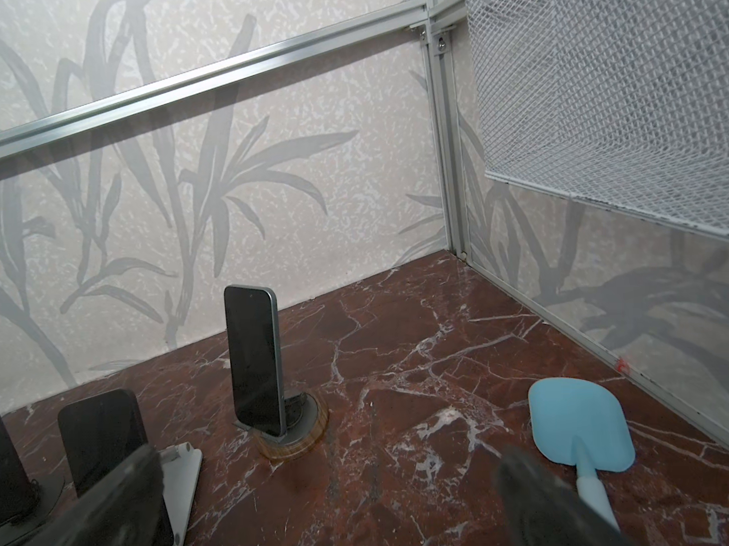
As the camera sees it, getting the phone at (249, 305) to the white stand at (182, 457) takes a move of 90 millimeters left, 172 millimeters down and 53 millimeters forward.
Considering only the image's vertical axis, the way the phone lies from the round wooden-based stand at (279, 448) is up.
